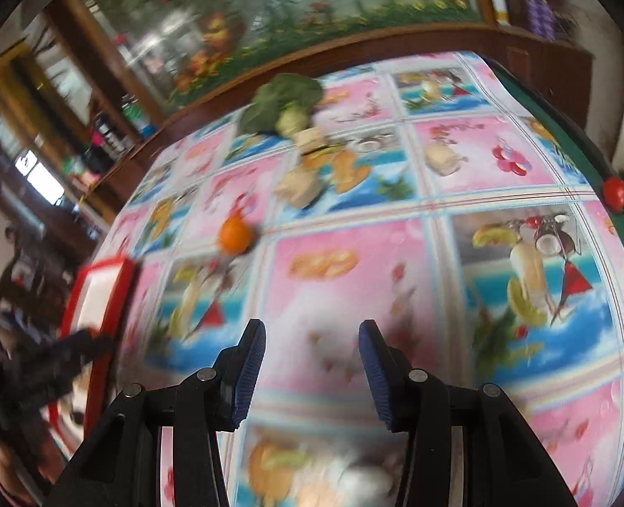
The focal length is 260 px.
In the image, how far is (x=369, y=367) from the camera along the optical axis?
0.095 m

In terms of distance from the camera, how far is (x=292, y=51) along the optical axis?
0.883 m

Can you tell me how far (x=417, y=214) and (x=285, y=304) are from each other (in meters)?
0.122

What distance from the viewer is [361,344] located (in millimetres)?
109

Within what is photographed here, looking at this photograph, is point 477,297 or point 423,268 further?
point 423,268

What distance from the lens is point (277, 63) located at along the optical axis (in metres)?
0.886

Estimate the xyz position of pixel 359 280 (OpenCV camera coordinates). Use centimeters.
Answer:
(3.3, 1.9, 17.5)

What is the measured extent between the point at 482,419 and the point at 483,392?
1.2 cm

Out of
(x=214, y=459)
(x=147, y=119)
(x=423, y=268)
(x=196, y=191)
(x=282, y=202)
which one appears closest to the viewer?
(x=214, y=459)

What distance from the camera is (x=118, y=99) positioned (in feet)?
3.234

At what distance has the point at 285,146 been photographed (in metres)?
0.322

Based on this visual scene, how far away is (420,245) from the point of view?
17.1cm

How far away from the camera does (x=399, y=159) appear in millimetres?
229

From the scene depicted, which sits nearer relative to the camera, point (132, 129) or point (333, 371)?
point (333, 371)

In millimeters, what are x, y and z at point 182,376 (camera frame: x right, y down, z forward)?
(-110, 105, 182)

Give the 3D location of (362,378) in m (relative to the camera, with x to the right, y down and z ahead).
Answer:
(0.030, 0.073, 0.137)

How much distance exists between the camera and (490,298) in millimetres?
131

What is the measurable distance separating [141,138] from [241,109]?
119.8 centimetres

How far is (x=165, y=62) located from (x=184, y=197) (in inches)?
48.35

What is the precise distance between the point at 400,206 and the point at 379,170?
0.053 m

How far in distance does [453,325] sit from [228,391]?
12.8cm

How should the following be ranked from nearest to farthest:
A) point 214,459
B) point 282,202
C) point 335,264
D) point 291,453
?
point 214,459
point 291,453
point 335,264
point 282,202

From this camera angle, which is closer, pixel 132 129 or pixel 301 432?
pixel 301 432
